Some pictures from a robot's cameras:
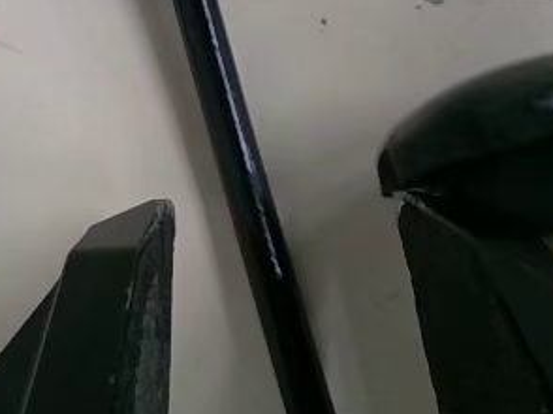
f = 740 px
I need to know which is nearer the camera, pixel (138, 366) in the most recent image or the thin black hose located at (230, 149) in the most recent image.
That's pixel (138, 366) in the most recent image.
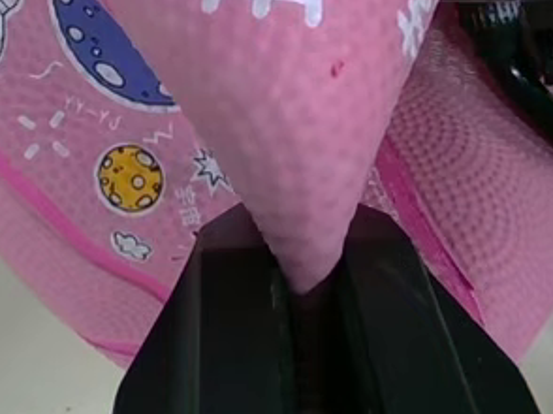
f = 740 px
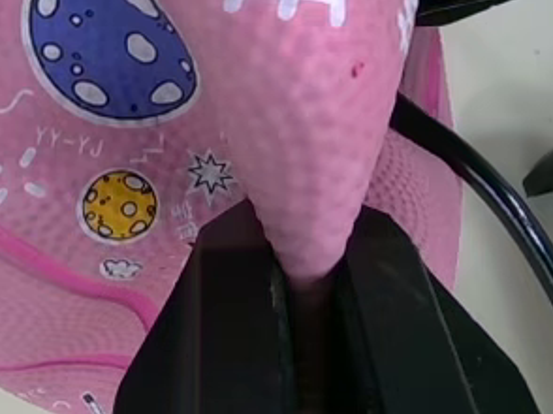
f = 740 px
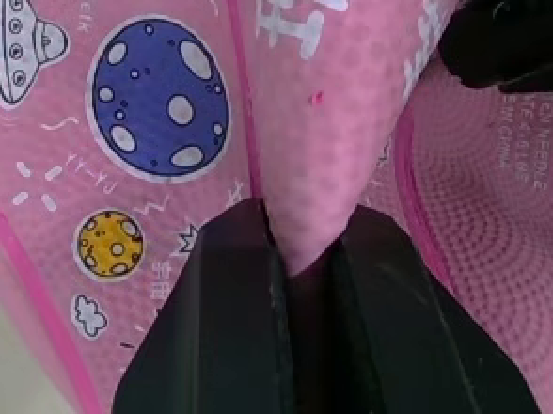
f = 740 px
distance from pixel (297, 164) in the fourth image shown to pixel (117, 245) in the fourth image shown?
~67 mm
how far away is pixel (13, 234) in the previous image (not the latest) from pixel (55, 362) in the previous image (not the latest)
Somewhere around 28 mm.
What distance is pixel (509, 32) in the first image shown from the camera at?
134 mm or so.
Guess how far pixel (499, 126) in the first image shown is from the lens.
Roughly 90 mm from the viewpoint.
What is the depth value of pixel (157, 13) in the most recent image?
The depth is 117 mm.
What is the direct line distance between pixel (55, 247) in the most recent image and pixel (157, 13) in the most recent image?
My estimate is 48 mm.
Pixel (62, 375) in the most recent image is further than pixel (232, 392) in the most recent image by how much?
Around 83 mm, I think.
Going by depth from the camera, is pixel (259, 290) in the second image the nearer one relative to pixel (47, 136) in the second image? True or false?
True
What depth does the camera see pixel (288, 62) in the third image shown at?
I'd estimate 61 mm.
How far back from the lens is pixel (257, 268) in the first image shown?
It's 114 mm away.
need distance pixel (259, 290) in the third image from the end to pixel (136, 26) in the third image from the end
My estimate is 27 mm.
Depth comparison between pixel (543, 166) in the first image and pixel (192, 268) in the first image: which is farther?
It's pixel (192, 268) in the first image.
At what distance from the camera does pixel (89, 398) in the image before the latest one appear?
Pixel (89, 398) in the image before the latest one sits about 140 mm away.
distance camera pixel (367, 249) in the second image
Estimated at 75 mm.
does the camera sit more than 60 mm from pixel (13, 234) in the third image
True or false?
True
